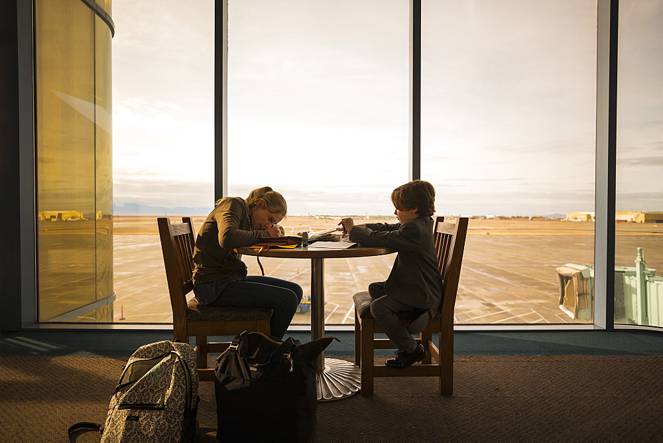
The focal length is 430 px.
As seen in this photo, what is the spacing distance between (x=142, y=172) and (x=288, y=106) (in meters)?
1.27

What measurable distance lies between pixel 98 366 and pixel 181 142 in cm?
169

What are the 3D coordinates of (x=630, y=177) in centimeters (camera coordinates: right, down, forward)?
(226, -33, 327)

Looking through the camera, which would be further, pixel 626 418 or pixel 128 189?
pixel 128 189

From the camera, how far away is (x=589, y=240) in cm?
338

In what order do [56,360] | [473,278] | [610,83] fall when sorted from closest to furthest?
[56,360] < [610,83] < [473,278]

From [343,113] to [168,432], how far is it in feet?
8.66

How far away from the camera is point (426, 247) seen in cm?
205

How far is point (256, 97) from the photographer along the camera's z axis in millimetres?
3396

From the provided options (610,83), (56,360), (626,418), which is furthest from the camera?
(610,83)

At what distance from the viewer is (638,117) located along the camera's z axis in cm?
324

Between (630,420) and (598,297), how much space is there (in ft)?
5.45

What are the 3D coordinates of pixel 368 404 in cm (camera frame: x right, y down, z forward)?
(17, 85, 201)

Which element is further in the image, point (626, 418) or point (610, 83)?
point (610, 83)

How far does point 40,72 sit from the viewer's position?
3.32m

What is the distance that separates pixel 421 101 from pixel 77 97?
2684 millimetres

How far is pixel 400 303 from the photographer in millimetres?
2000

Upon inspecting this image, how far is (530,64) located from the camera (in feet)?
11.1

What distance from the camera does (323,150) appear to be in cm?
348

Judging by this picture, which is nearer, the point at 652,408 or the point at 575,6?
the point at 652,408

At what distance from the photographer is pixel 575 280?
11.8ft

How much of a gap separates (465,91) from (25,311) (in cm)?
375

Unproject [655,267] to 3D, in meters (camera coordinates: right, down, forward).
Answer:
(2.46, 0.35, 3.29)
